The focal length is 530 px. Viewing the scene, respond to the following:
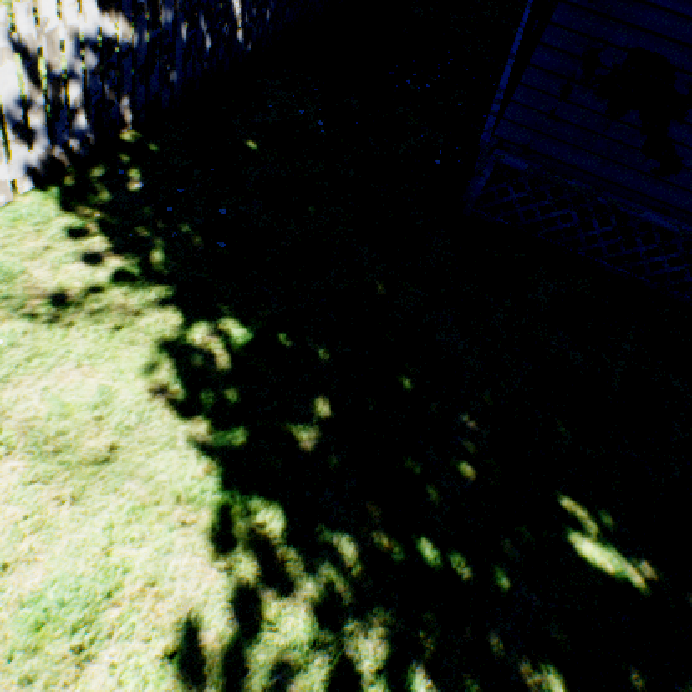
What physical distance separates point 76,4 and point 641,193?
6774 mm

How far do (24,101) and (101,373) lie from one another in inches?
183

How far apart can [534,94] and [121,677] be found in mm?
6806

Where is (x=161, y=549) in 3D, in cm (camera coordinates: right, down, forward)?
(-127, 136, 377)

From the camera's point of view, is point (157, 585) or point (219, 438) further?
point (219, 438)

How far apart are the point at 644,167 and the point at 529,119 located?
4.92ft

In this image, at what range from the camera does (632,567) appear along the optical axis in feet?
15.5

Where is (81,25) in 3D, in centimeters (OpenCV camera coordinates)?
(-275, -331, 507)

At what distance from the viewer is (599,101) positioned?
241 inches

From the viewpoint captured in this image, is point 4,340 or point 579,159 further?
point 579,159

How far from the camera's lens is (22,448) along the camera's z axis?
12.8ft

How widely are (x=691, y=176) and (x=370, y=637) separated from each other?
6173mm

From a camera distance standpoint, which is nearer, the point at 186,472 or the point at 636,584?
the point at 186,472

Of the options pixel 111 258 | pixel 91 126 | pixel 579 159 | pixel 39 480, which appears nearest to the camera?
pixel 39 480

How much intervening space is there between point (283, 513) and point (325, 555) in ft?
1.38

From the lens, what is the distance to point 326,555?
4.06 m

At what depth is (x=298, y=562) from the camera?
398cm

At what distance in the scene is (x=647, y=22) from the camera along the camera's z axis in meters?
5.47

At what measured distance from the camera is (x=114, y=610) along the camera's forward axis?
3.48 meters

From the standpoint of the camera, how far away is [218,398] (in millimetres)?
4618

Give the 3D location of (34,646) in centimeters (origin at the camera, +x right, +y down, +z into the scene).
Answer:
(-183, 173, 325)

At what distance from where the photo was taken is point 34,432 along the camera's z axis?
4.00 m

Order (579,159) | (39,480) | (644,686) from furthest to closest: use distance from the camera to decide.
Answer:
(579,159) > (644,686) > (39,480)
